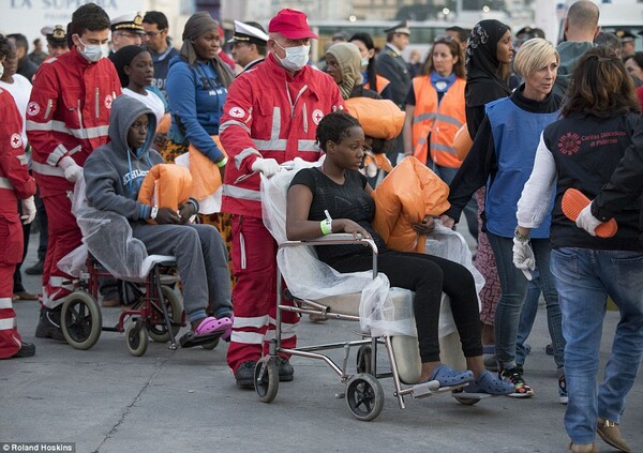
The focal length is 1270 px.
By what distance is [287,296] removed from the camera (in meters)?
6.69

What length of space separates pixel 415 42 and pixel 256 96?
30.3 metres

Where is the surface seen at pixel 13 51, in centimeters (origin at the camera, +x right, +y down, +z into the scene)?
(-210, -119, 866)

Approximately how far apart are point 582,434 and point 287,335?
2162mm

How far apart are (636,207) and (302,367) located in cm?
283

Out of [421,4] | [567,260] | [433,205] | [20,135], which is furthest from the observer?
[421,4]

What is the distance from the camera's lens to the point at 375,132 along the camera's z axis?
788 cm

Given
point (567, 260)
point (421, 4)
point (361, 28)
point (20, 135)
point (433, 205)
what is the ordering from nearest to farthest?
point (567, 260) < point (433, 205) < point (20, 135) < point (361, 28) < point (421, 4)

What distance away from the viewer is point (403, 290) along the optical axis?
20.3ft

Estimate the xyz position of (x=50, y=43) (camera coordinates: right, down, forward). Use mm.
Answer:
(-2572, -1742, 12102)

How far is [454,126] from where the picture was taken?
1072cm

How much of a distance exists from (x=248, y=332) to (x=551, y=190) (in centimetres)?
203

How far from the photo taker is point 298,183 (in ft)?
21.3

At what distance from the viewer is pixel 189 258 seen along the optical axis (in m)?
7.79

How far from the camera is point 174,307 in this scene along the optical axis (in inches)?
322

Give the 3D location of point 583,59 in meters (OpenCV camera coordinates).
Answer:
(1.16, -0.74, 5.64)

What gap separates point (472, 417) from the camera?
638 cm

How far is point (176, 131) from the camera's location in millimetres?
9062

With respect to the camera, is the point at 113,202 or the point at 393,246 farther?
the point at 113,202

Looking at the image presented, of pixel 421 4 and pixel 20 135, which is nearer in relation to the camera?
pixel 20 135

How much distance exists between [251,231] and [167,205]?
3.88 ft

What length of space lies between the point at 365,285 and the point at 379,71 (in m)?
7.20
